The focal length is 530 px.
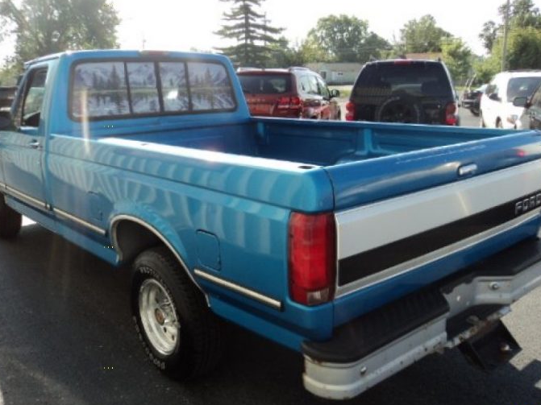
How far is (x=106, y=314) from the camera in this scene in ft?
13.6

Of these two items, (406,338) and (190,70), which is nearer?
(406,338)

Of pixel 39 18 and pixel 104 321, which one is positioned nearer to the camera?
pixel 104 321

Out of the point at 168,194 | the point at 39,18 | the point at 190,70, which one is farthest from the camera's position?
the point at 39,18

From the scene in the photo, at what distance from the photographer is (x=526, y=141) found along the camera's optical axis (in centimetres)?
312

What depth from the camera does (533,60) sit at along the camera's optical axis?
5484cm

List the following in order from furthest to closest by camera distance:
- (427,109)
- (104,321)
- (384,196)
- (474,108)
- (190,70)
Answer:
1. (474,108)
2. (427,109)
3. (190,70)
4. (104,321)
5. (384,196)

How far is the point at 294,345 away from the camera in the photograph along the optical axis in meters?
2.35

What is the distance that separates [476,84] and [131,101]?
4874 centimetres

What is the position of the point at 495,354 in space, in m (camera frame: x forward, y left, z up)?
(2.85, -1.20, -0.81)

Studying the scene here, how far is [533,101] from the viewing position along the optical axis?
7751 millimetres

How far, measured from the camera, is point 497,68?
54.5 m

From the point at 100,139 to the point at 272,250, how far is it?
1.84 m

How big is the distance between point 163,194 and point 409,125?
2.08 metres

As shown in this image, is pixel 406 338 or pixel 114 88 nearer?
pixel 406 338

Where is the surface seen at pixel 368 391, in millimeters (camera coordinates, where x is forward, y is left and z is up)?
(3119, -576, -1110)

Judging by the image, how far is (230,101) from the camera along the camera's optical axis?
5175 millimetres

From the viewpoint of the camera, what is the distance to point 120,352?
11.7ft

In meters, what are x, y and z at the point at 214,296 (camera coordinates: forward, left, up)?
(2.70, 0.28, -0.48)

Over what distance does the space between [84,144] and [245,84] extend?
308 inches

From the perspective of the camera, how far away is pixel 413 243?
247 cm

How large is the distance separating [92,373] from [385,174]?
224 cm

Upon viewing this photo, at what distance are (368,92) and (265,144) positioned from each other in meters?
4.71
